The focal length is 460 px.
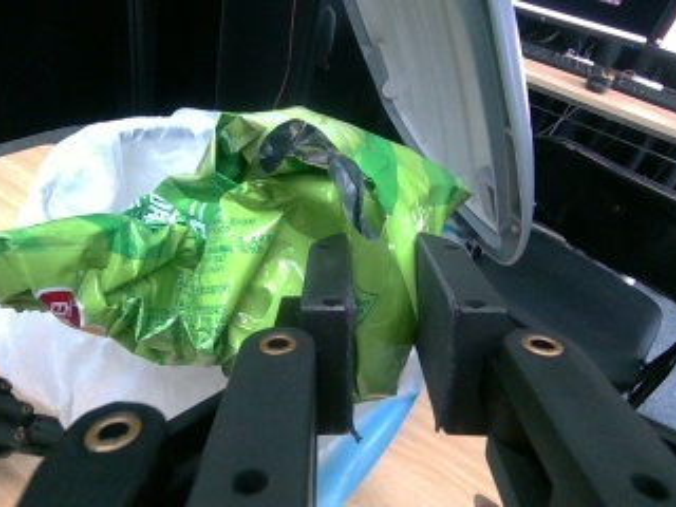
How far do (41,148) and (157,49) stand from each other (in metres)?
0.954

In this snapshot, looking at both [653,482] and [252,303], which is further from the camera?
[252,303]

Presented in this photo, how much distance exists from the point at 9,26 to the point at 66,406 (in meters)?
1.445

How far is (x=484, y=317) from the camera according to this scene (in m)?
0.074

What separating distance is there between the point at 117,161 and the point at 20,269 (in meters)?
0.195

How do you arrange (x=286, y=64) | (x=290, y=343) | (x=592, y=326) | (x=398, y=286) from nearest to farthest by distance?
(x=290, y=343), (x=398, y=286), (x=592, y=326), (x=286, y=64)

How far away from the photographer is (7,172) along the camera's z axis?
1.964 ft

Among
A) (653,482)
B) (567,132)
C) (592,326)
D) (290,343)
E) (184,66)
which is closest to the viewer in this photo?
(653,482)

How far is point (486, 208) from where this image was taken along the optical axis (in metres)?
0.182

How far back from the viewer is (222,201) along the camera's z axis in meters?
0.108

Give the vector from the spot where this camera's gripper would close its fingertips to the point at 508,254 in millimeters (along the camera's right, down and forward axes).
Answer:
(63, -6, 81)

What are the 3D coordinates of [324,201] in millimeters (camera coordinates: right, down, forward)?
(-3, -12, 103)

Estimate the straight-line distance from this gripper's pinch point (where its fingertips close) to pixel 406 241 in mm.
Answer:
17

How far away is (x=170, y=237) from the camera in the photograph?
102 mm

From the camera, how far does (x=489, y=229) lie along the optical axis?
21.3 cm

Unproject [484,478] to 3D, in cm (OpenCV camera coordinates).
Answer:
(13.1, 20.1, 40.9)

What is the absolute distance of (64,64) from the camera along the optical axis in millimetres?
1369

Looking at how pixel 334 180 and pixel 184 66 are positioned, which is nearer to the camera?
pixel 334 180

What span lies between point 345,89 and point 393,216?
1.509m

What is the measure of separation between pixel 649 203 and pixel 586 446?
0.723 m

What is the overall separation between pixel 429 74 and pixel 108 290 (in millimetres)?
182

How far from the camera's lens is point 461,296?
77mm

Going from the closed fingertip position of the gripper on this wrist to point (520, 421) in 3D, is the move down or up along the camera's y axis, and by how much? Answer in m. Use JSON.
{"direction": "down", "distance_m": 0.018}

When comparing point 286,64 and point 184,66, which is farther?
point 184,66

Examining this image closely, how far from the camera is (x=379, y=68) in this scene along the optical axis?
0.289 metres

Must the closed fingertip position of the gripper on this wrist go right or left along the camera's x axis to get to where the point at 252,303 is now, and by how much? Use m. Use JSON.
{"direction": "left", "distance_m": 0.028}

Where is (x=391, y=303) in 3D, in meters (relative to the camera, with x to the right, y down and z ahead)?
(0.011, 0.010, 0.094)
